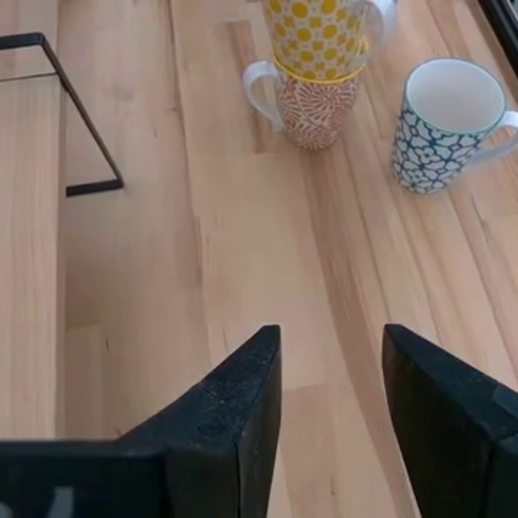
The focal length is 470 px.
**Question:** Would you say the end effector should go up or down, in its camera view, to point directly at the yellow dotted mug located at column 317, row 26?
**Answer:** up

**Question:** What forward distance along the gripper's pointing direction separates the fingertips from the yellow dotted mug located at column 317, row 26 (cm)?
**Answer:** 29.6 centimetres

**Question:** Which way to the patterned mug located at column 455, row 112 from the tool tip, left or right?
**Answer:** right

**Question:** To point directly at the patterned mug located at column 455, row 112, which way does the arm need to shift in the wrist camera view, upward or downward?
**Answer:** up

